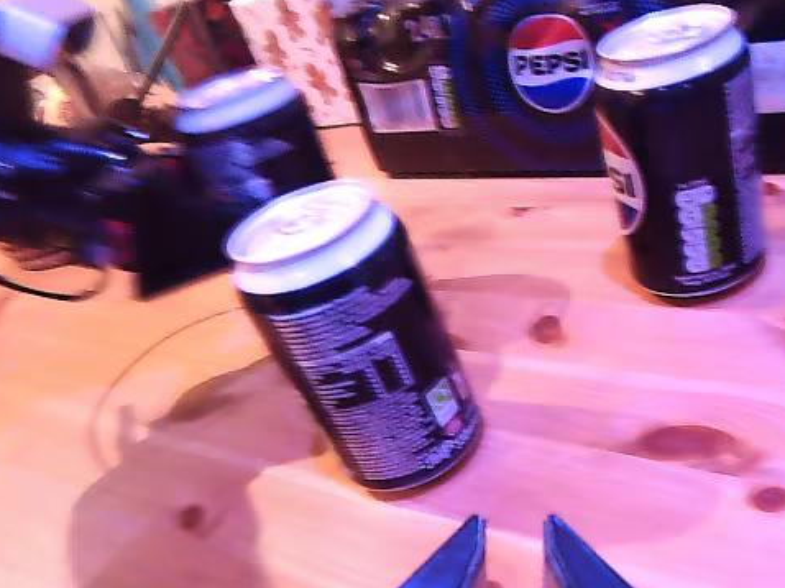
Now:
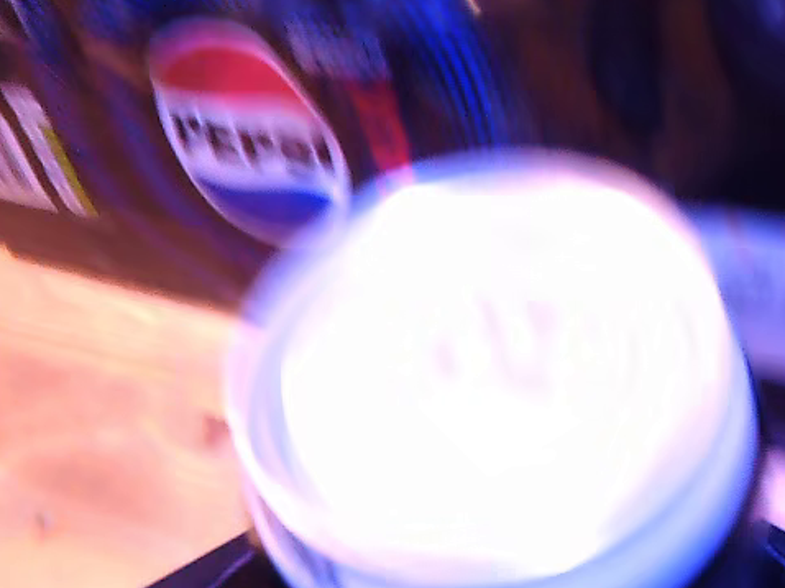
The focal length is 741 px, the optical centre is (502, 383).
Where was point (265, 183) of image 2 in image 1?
[554, 78]
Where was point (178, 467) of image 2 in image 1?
[505, 223]
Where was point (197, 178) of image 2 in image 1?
[520, 86]
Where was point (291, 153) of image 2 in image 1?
[568, 59]
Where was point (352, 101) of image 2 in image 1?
[601, 27]
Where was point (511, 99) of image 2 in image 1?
[667, 9]
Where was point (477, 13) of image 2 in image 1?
out of view
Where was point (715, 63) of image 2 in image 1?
out of view
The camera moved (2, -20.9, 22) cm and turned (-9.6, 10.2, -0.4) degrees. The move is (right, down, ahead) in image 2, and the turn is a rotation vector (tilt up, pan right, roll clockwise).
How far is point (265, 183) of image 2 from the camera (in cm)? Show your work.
In image 1: (554, 78)
Lens distortion: small
Corrected for the turn = (554, 78) rotated by (9.6, -10.2, 0.4) degrees = (423, -81)
Disparity in y = -81 − 183 = -264 px
Pixels from centre = -81 − 383 = -464 px
Depth = (focal length × move down − pixels from centre × move ahead) ÷ disparity = (741 × (-20.9) − (-464) × 22) ÷ (-264) = (-15486.9 − (-10208)) ÷ (-264) = -5278.9 ÷ (-264) = 20.0 cm
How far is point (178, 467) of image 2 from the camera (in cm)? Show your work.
In image 1: (505, 223)
Lens distortion: small
Corrected for the turn = (505, 223) rotated by (9.6, -10.2, 0.4) degrees = (370, 82)
Disparity in y = 82 − 467 = -385 px
Pixels from centre = 82 − 383 = -301 px
Depth = (focal length × move down − pixels from centre × move ahead) ÷ disparity = (741 × (-20.9) − (-301) × 22) ÷ (-385) = (-15486.9 − (-6622)) ÷ (-385) = -8864.9 ÷ (-385) = 23.0 cm
